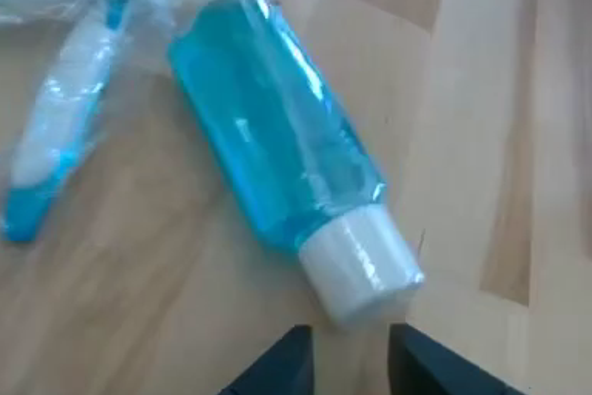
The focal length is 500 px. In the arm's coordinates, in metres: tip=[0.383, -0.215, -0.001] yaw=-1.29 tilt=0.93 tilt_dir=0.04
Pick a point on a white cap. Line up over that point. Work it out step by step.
White cap: at (356, 255)
Going straight down, the gripper lands at: (343, 350)
Gap right in the picture ≈ -0.003 m
Gap up in the picture ≈ 0.014 m
Picture right, in the arm's axes = (cos(yaw), sin(yaw)) = (cos(-1.29), sin(-1.29)) = (0.277, -0.961)
Picture up, in the arm's axes = (-sin(yaw), cos(yaw)) = (0.961, 0.277)
Move = gap right · picture right + gap up · picture up = -0.003 · (0.277, -0.961) + 0.014 · (0.961, 0.277) = (0.013, 0.007) m
New position = tip + move = (0.383, -0.215) + (0.013, 0.007) = (0.396, -0.208) m
Length of the move = √(0.013² + 0.007²) = 0.015 m
Lined up to begin with (within 0.02 m)? 0.015 < 0.02, so yes
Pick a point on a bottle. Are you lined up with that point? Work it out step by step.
Bottle: at (301, 172)
Going straight down, the gripper lands at: (343, 350)
Gap right in the picture ≈ -0.017 m
Gap up in the picture ≈ 0.033 m
Picture right, in the arm's axes = (cos(yaw), sin(yaw)) = (cos(-1.29), sin(-1.29)) = (0.277, -0.961)
Picture up, in the arm's axes = (-sin(yaw), cos(yaw)) = (0.961, 0.277)
Move = gap right · picture right + gap up · picture up = -0.017 · (0.277, -0.961) + 0.033 · (0.961, 0.277) = (0.027, 0.025) m
New position = tip + move = (0.383, -0.215) + (0.027, 0.025) = (0.410, -0.190) m
Length of the move = √(0.027² + 0.025²) = 0.037 m
Lined up (within 0.02 m)? 0.037 ≥ 0.02, so no
